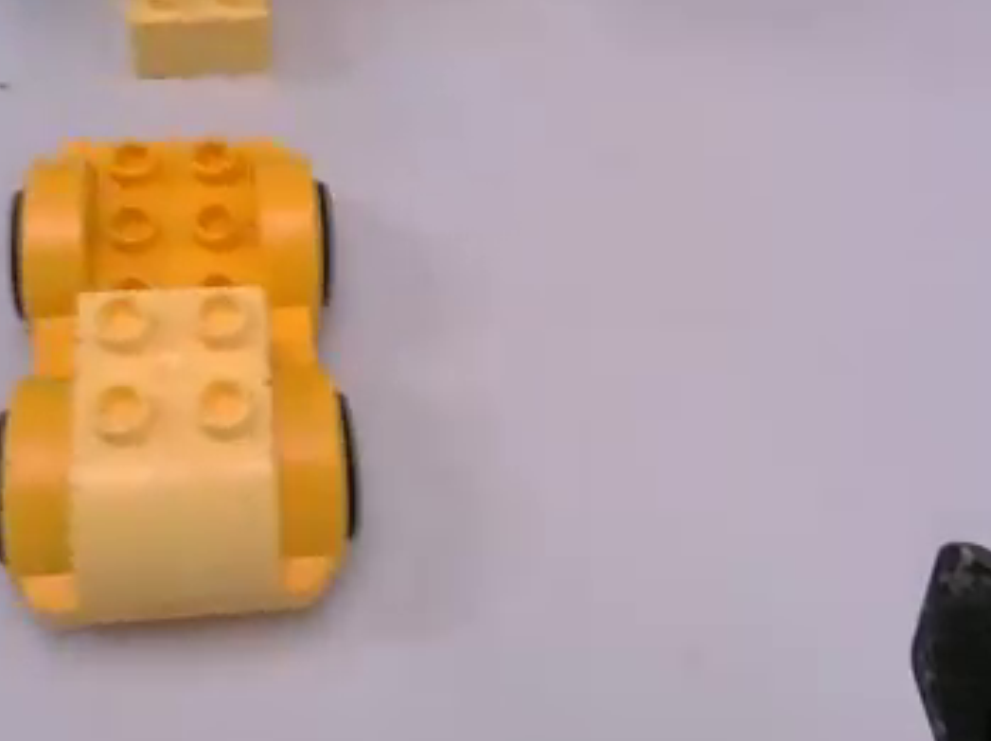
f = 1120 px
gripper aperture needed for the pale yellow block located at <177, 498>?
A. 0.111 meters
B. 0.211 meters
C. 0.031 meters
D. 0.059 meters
C
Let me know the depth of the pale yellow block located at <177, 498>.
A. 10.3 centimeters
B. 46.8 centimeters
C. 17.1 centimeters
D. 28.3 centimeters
C
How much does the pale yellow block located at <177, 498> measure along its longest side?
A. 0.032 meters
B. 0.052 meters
B
